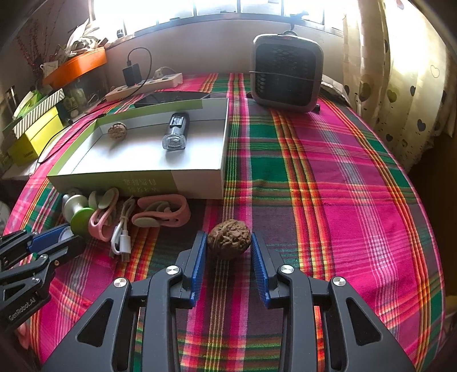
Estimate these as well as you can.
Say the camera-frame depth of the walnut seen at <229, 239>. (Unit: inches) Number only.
4.2
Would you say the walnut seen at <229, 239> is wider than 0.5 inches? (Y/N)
Y
